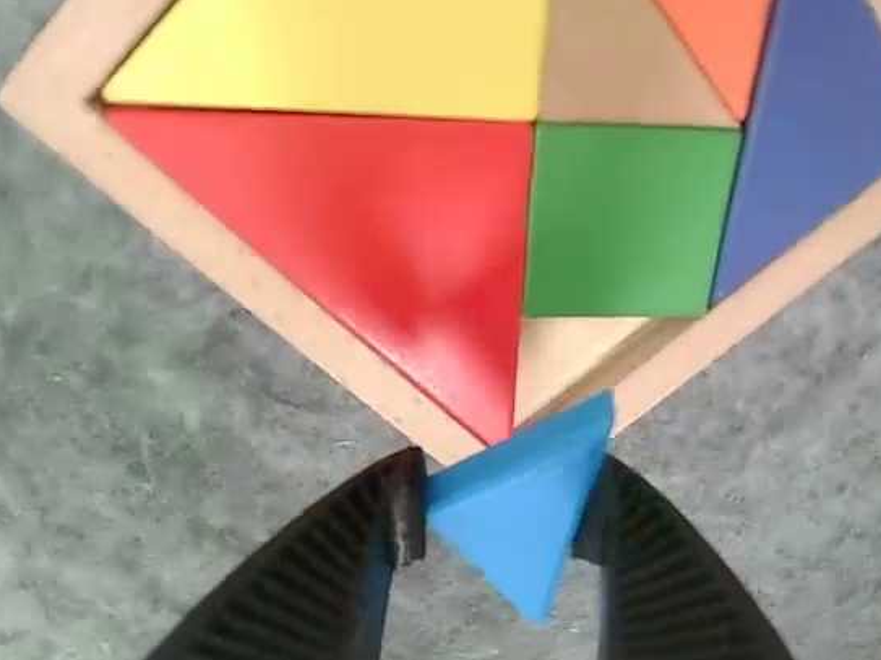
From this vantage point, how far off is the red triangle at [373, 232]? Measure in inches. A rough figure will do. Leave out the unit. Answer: 5
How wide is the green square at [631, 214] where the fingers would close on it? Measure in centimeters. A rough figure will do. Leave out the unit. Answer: 4
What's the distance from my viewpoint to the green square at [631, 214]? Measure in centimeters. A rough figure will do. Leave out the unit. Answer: 13
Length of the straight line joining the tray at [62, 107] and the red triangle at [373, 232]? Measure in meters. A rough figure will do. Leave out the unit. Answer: 0.05
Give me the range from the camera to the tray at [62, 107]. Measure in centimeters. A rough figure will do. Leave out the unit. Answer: 12
